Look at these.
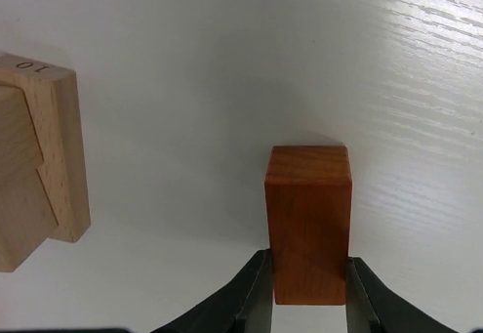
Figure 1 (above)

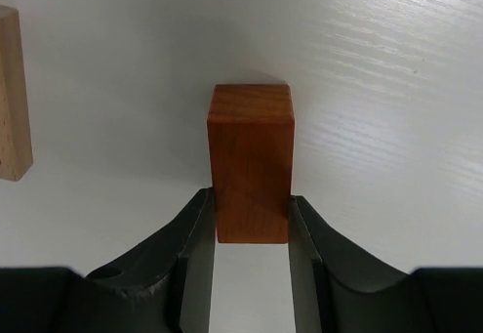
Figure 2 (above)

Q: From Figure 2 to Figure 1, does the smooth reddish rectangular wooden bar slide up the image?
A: No.
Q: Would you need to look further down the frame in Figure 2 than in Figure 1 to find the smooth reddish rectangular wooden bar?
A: No.
